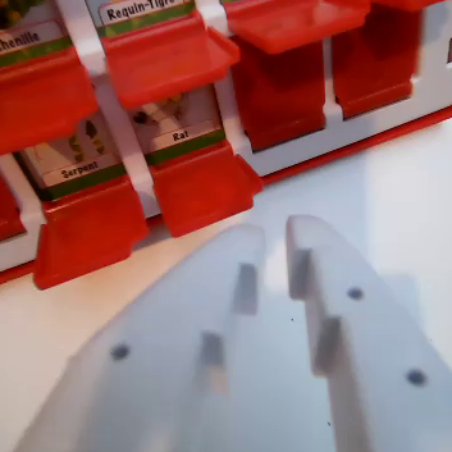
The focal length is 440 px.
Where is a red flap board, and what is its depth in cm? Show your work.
Location: (95, 227)
Endpoints: (38, 248), (142, 212)
Size in the image = √((142 − 38)² + (248 − 212)²) = 110 px
Actual size ≈ 2.7 cm
Distance = focal length × actual size / size in the image = 440 × 2.7 / 110 = 10.8 cm
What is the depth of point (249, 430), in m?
0.138
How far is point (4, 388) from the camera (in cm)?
13.5
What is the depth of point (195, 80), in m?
0.085
